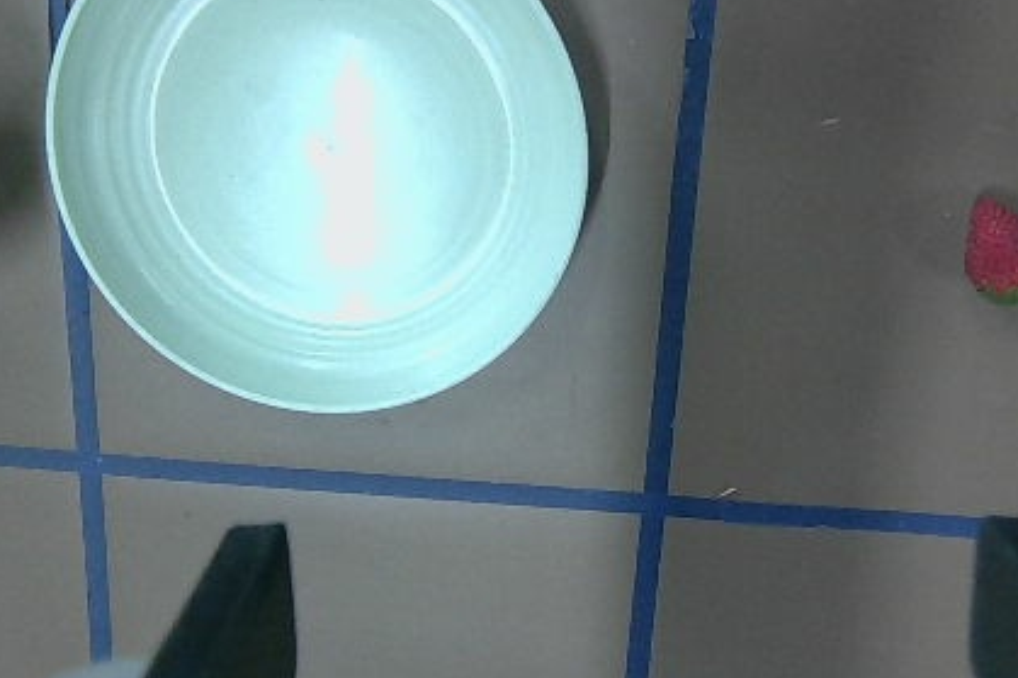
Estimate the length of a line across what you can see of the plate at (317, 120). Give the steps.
True size: about 19.5 cm
Edge pixels: (47, 142), (586, 142)
Size in pixels = 586 - 47 = 539 px
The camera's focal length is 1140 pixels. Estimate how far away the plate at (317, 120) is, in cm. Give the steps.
Distance = focal length * true size / size in pixels = 1140 * 19.5 / 539 = 41.2 cm
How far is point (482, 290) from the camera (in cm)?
43.2
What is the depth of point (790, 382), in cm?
45.2
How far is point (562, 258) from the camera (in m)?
0.417
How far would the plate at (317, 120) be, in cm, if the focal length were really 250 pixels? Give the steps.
Distance = focal length * true size / size in pixels = 250 * 19.5 / 539 = 9.0 cm
